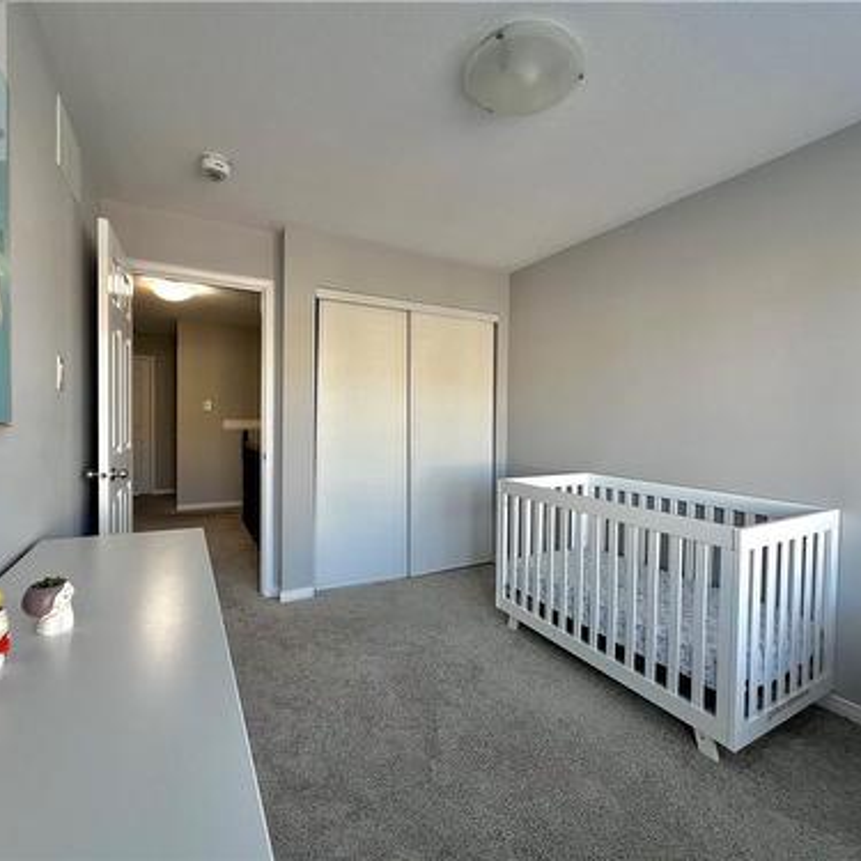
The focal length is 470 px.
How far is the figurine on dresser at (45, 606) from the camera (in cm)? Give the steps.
Edges: (49, 576), (49, 637)
Physical size: about 11.7 cm
Apparent size = 637 - 576 = 61 px
Depth = focal length * physical size / apparent size = 470 * 11.7 / 61 = 90.1 cm
